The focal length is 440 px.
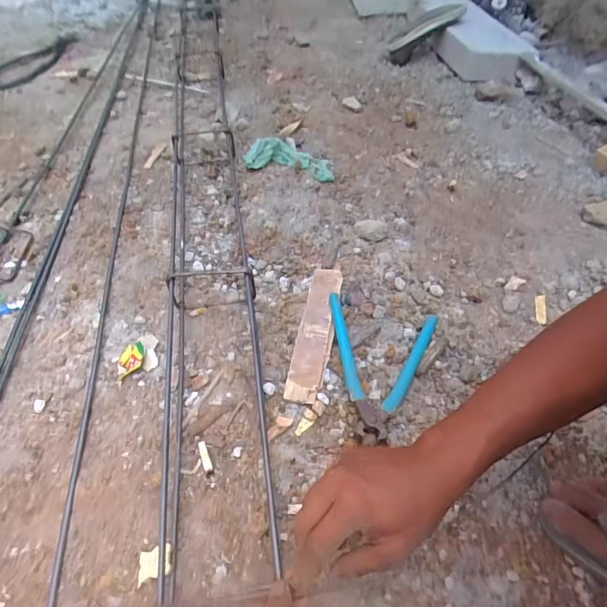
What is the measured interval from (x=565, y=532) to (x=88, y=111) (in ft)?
4.147

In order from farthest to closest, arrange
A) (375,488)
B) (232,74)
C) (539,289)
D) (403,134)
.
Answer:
(232,74) → (403,134) → (539,289) → (375,488)

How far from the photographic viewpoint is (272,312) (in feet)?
2.153

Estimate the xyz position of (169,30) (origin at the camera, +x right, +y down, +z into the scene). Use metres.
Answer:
(-0.503, -1.029, 1.673)

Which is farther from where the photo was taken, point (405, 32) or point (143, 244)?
point (405, 32)

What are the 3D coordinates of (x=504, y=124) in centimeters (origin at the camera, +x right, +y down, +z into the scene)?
(46.7, -41.7, 103.4)

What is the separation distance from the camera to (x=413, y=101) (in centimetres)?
110.8

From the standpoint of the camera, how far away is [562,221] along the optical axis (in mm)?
823

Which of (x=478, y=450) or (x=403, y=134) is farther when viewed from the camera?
(x=403, y=134)

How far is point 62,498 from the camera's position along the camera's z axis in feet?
1.530

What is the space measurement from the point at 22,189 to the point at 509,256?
91.7cm

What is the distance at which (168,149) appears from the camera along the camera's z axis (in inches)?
37.86

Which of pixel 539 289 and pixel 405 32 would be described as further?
pixel 405 32

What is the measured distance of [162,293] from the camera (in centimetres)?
66.6

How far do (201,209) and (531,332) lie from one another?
1.953 feet

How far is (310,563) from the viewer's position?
34.9 centimetres

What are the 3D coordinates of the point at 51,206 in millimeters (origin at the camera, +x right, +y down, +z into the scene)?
(-463, -178, 817)

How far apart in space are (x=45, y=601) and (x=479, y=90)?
4.124 feet

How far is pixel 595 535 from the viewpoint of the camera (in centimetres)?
45.5

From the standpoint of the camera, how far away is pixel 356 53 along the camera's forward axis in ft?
3.922

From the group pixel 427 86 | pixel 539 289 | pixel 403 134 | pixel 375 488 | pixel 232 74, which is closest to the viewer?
pixel 375 488

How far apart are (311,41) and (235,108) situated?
1.597 ft

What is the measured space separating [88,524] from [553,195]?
943 mm
